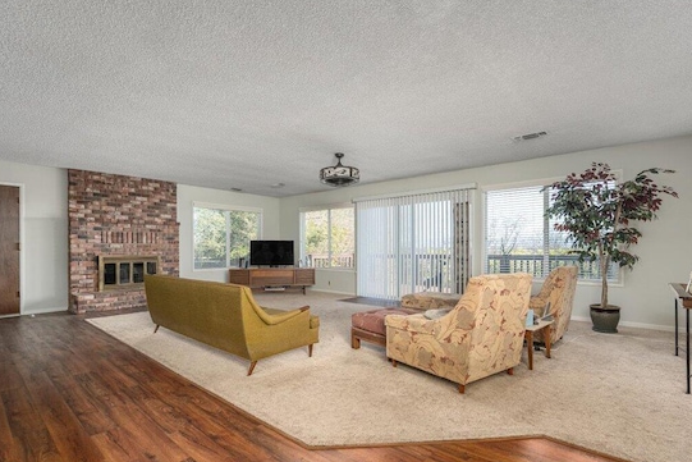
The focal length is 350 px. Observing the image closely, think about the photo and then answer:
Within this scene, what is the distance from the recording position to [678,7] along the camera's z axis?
2.07 metres

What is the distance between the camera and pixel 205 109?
3556mm

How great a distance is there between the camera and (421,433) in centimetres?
203

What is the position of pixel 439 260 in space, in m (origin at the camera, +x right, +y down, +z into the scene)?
(1.76, 0.57, 6.52)

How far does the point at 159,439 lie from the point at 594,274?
5702 mm

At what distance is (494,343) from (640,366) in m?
1.67

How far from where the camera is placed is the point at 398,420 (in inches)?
85.9

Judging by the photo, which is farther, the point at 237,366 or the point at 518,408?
the point at 237,366

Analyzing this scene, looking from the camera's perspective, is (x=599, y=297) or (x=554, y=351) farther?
(x=599, y=297)

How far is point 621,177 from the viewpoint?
15.9ft

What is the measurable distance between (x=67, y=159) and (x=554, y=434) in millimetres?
6895

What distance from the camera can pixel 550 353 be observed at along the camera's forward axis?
3.45 m

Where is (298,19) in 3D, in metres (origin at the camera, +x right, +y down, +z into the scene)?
(-0.29, -1.28, 2.18)

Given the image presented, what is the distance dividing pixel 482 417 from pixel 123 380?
284cm

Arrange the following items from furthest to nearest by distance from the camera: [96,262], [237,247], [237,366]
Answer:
[237,247] > [96,262] > [237,366]

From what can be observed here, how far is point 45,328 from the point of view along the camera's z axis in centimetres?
476

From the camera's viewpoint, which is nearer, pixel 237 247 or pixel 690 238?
pixel 690 238

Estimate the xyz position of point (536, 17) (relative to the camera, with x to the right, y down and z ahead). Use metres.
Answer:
(1.14, -1.28, 2.15)

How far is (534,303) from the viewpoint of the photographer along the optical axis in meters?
3.66

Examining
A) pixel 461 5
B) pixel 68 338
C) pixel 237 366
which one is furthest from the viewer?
pixel 68 338

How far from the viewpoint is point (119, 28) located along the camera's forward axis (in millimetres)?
2237

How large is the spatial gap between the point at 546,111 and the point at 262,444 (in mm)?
3886

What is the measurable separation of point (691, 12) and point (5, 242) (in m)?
8.36
